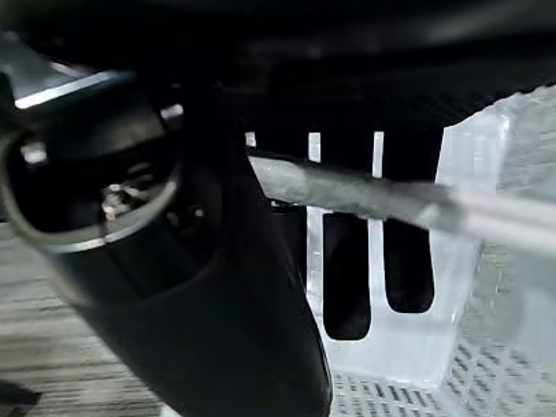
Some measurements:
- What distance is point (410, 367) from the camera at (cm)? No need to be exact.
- around 39 cm
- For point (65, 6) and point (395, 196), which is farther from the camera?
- point (395, 196)
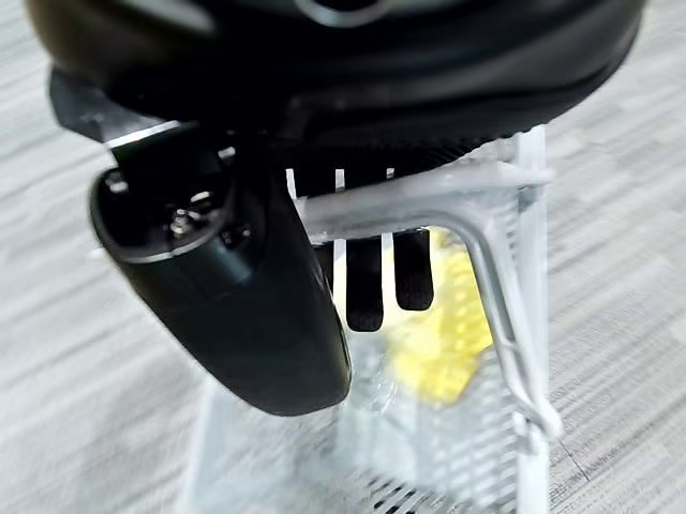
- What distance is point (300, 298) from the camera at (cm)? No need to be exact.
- around 6 cm
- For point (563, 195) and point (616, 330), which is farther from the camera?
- point (563, 195)
